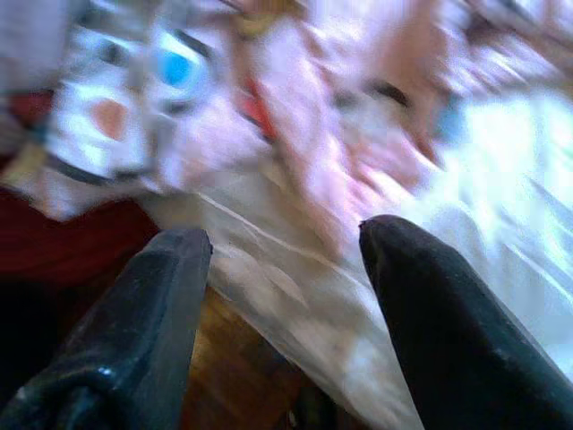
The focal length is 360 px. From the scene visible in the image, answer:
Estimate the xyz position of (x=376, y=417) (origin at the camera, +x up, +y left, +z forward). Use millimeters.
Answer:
(-164, -76, 284)

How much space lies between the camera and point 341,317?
295mm

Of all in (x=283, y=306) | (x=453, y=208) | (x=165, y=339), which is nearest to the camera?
(x=165, y=339)

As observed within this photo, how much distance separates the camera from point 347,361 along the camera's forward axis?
0.967 ft

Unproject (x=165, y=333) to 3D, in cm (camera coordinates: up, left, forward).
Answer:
(-2.1, 2.0, 6.1)

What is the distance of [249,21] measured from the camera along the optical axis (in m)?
0.29

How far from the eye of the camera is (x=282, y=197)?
30.5cm

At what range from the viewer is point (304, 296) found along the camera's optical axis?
308 millimetres

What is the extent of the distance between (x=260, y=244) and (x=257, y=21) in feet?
0.61

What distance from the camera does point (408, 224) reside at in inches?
3.54

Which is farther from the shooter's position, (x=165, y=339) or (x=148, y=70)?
(x=148, y=70)

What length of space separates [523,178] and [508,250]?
2.32 inches

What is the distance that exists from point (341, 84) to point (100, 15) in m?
0.21

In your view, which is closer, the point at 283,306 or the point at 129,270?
the point at 129,270

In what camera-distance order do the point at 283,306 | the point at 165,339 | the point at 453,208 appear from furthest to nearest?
the point at 283,306, the point at 453,208, the point at 165,339

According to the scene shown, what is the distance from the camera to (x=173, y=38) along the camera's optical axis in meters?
0.29

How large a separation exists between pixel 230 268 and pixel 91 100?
0.18m

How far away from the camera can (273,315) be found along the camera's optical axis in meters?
0.32

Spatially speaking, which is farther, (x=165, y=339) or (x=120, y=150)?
(x=120, y=150)

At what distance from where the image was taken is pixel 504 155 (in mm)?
284

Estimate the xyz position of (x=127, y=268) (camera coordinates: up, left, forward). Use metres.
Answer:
(-0.011, 0.030, 0.070)

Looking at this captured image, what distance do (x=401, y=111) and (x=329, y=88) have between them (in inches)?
2.36

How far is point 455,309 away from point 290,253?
24.8 cm
